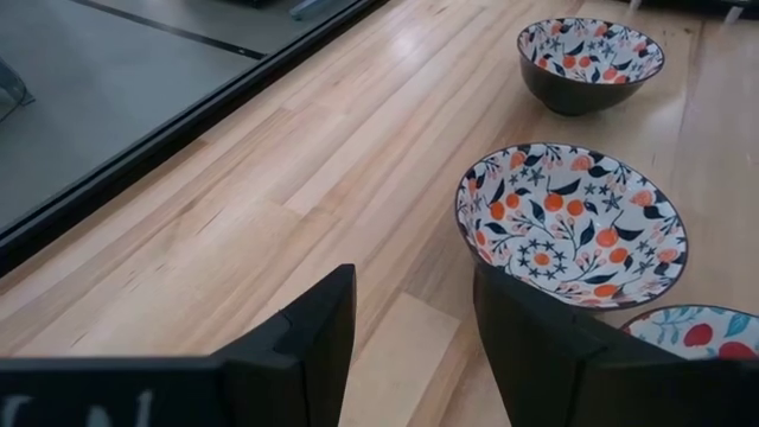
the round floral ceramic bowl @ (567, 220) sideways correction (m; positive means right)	0.115
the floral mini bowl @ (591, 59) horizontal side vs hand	right
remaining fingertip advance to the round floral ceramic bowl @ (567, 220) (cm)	14.7
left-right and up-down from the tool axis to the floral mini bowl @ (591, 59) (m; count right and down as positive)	[0.195, -0.073]
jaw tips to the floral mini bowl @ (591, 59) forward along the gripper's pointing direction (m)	0.312
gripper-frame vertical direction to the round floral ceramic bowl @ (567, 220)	down
